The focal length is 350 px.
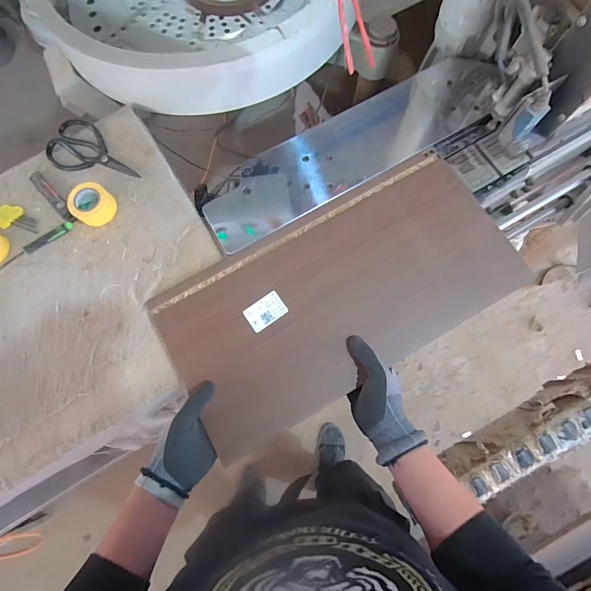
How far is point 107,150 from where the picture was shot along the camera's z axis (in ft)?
2.10

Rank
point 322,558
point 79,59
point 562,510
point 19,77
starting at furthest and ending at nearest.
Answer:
1. point 19,77
2. point 562,510
3. point 79,59
4. point 322,558

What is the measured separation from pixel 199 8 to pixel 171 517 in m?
0.89

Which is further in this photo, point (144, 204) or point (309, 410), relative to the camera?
point (144, 204)

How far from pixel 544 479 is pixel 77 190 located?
5.935ft

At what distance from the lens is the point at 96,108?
81.2 cm

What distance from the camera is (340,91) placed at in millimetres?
1004

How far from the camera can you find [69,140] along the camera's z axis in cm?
64.8

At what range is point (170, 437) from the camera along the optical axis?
462mm

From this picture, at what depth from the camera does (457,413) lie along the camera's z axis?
143.8 cm

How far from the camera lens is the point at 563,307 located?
152.3cm

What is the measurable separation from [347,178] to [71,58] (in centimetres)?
59.9

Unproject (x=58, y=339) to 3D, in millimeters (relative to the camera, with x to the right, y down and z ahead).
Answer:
(-383, 71, 571)

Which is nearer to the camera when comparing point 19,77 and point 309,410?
point 309,410

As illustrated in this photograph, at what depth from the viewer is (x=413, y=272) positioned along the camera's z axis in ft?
1.85

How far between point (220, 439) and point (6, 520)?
41.61 inches

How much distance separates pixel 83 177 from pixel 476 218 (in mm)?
682

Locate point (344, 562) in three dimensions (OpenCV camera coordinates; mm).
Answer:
(42, 229, 307)

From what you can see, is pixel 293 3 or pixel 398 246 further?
pixel 293 3

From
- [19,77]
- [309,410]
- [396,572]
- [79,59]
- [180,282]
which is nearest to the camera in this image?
[396,572]

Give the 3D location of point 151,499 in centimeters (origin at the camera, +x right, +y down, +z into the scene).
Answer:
(-18.0, 25.5, 44.6)

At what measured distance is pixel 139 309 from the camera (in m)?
0.57

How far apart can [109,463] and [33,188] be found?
35.88 inches
